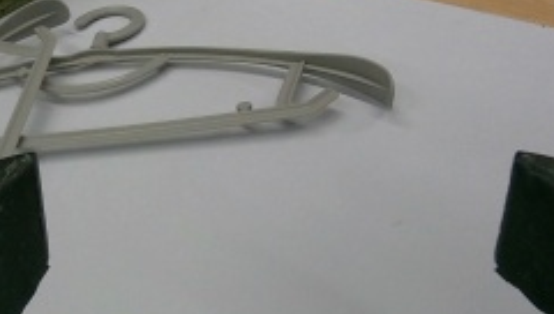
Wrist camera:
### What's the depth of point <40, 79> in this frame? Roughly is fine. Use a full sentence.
Relative to the camera, point <40, 79> sits at a depth of 34 cm.

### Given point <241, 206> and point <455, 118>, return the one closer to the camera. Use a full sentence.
Comparing how far point <241, 206> and point <455, 118> are from the camera, the nearer is point <241, 206>.

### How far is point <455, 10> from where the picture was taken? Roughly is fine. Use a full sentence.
As far as I can tell, point <455, 10> is 41 cm from the camera.

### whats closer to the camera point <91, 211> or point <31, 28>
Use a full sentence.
Measured from the camera, the closer of point <91, 211> and point <31, 28> is point <91, 211>.

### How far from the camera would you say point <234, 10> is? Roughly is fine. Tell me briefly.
Point <234, 10> is at a depth of 43 cm.

